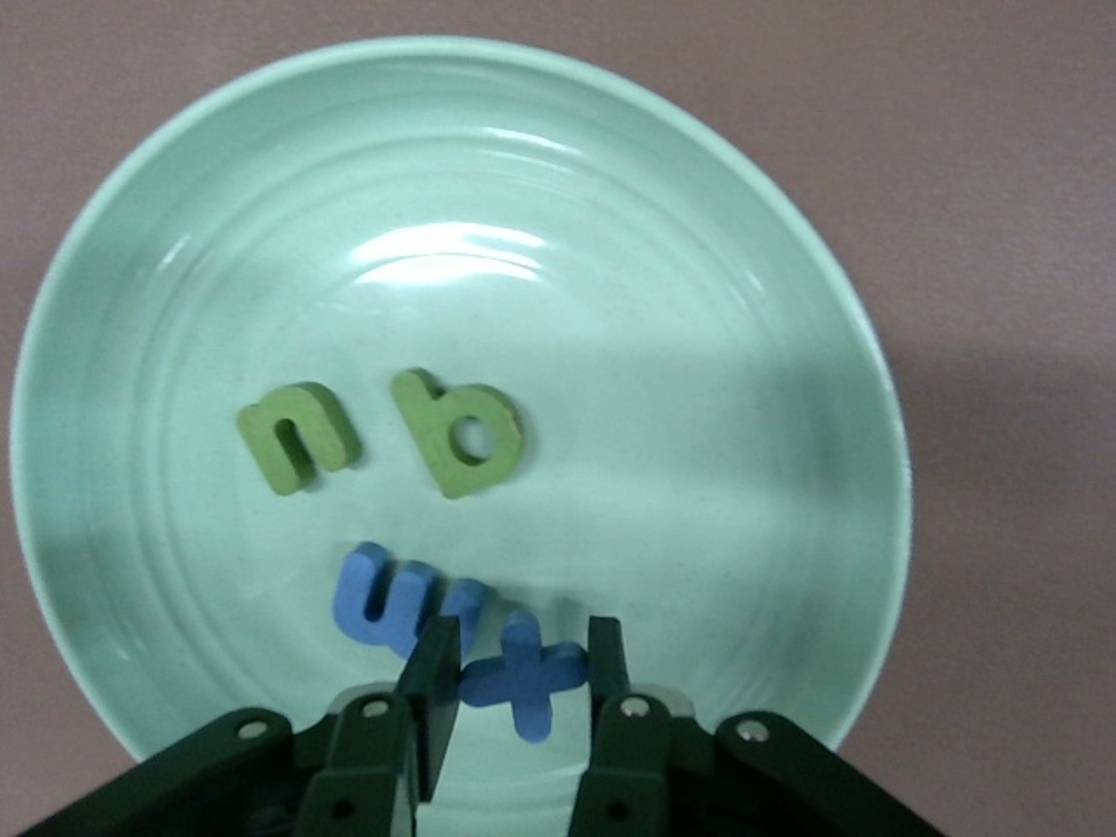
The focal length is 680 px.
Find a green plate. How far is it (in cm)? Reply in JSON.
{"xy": [837, 349], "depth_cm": 13.3}
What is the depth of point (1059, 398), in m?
0.152
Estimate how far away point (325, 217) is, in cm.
15.6
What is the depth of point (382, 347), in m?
0.163
